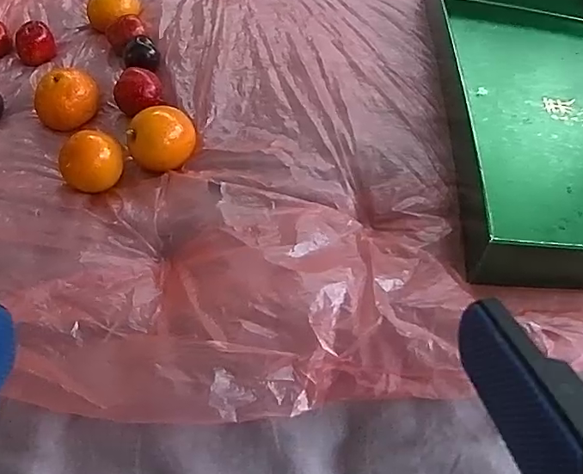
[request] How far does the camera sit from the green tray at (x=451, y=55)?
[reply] It's roughly 32.3 centimetres from the lens.
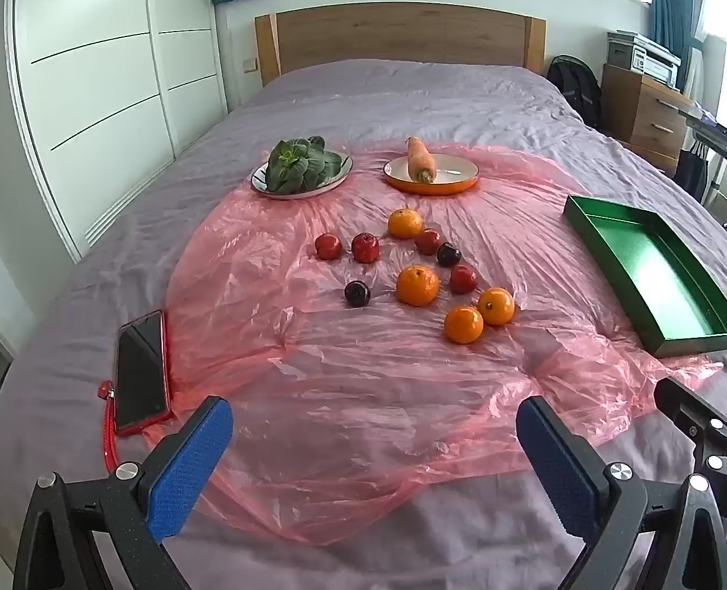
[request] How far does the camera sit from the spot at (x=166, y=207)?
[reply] It's roughly 55.9 centimetres from the lens.
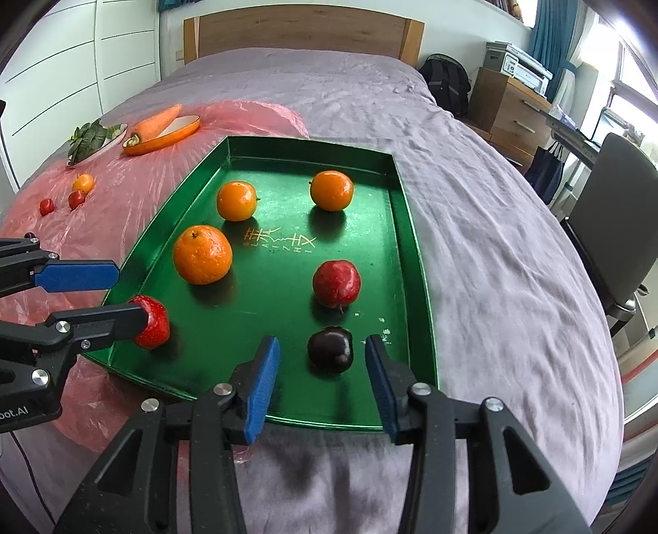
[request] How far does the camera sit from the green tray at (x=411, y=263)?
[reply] It's roughly 19.0 centimetres from the lens.
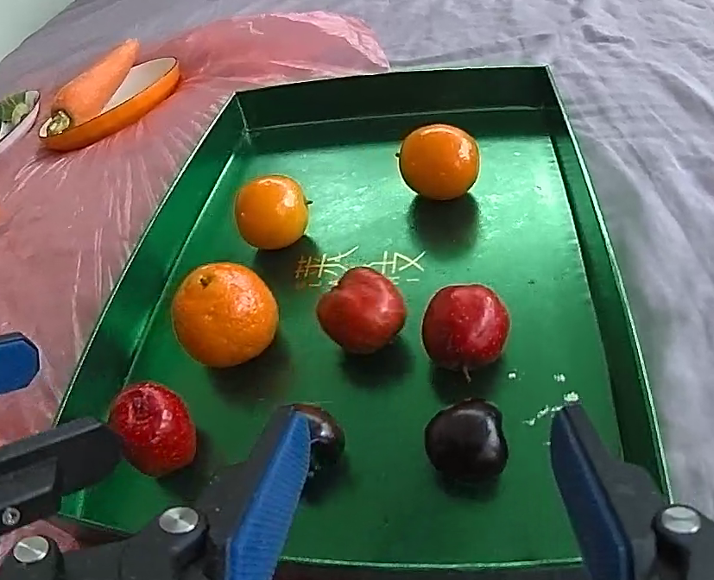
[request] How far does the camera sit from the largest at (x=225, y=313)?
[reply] It's roughly 20.5 centimetres from the lens.
